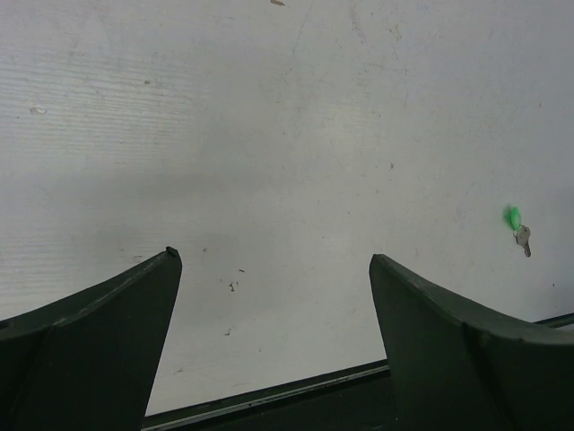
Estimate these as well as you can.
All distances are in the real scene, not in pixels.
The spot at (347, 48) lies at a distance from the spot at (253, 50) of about 93 mm.
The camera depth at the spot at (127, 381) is 103 mm.
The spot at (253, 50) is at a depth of 285 mm.
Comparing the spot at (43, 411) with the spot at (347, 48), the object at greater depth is the spot at (347, 48).
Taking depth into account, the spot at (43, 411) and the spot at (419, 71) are 396 mm apart.
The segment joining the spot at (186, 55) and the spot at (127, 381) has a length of 237 mm.
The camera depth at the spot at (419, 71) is 362 mm.
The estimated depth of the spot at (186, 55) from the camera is 264 mm.
